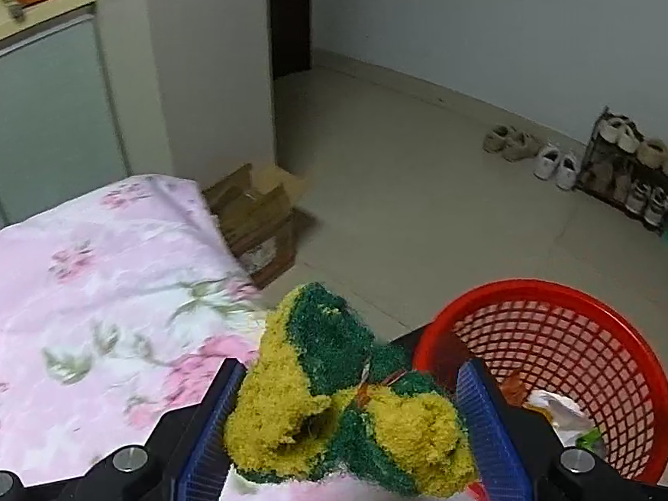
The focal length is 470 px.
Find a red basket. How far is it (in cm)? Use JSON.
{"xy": [551, 334], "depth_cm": 38.6}
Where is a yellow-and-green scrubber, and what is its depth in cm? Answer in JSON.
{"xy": [297, 424], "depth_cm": 8.7}
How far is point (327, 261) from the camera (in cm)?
132.7
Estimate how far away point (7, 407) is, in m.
0.244
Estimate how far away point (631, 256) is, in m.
1.389
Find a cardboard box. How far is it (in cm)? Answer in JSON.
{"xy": [250, 204], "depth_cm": 112.0}
